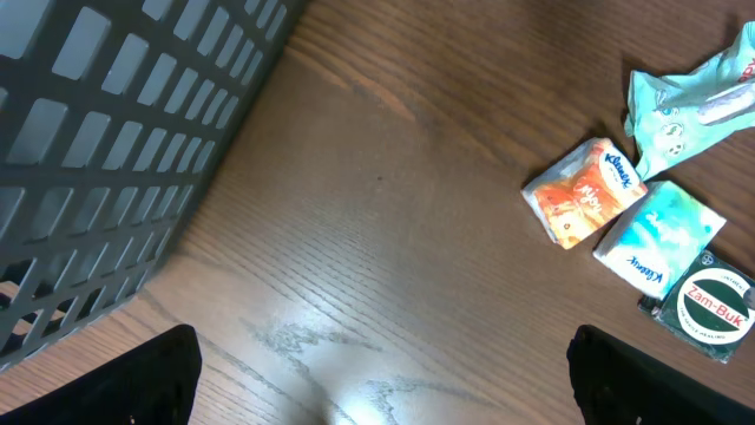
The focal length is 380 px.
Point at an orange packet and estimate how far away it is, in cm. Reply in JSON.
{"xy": [588, 188], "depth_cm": 27.2}
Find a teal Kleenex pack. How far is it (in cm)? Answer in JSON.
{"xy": [662, 234], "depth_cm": 27.2}
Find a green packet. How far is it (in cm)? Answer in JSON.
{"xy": [706, 313], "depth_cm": 27.7}
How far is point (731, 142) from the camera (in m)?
0.297
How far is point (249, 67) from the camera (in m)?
0.264
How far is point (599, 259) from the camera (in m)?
0.291
